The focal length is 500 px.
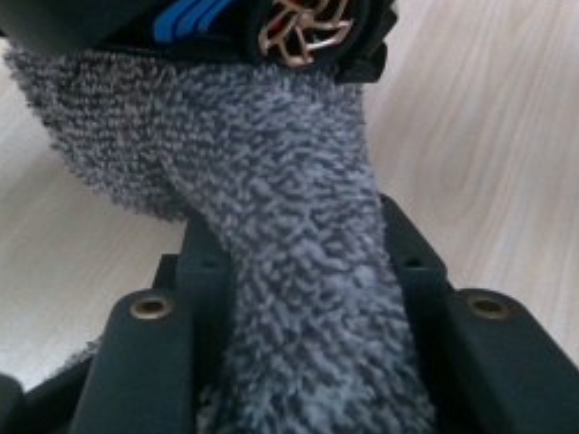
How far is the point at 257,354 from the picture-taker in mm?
69

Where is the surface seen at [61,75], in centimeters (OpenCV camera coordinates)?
(-4.5, -2.8, 9.4)

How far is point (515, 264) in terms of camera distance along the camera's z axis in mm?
187

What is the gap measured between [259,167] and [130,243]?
0.082 metres

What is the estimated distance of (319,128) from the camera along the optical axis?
3.32 inches

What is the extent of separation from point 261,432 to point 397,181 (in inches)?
5.33

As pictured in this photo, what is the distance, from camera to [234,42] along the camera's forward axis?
0.088 meters

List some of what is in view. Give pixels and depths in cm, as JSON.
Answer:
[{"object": "copper-spoked wheel", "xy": [307, 19], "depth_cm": 9.4}]

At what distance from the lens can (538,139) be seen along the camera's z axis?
0.217 m

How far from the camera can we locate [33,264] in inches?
5.38

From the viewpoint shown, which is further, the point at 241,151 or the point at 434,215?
the point at 434,215

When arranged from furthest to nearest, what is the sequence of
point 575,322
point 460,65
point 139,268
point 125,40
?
point 460,65, point 575,322, point 139,268, point 125,40

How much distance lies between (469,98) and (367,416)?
0.182 m

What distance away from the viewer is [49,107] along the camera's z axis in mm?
98

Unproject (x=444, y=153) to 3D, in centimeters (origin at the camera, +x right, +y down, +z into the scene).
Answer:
(5.9, -2.5, 19.9)

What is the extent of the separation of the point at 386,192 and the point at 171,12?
119 millimetres

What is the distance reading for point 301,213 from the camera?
76 mm

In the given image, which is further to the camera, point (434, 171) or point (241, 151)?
point (434, 171)
